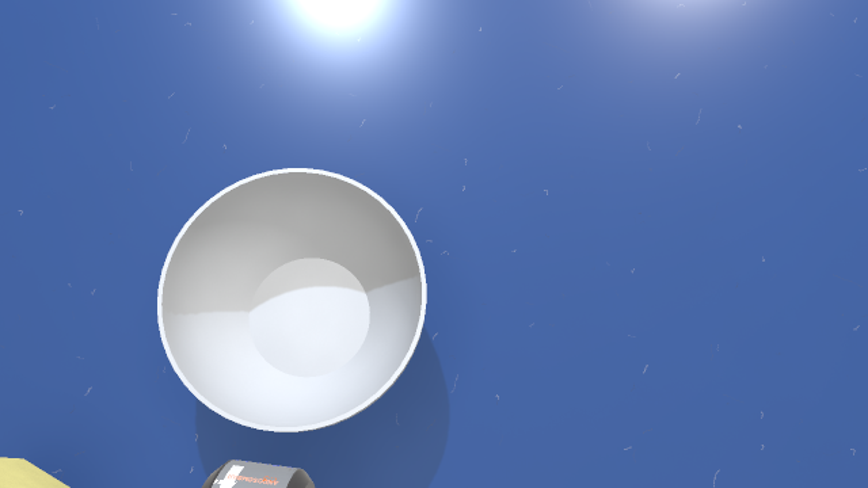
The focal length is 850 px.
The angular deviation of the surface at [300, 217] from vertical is 35 degrees.
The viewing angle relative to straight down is 16 degrees.
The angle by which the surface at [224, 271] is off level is 52 degrees.
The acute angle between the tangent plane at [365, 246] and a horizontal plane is 50 degrees.
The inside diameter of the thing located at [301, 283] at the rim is 102 millimetres.
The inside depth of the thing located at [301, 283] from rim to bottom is 46 millimetres.
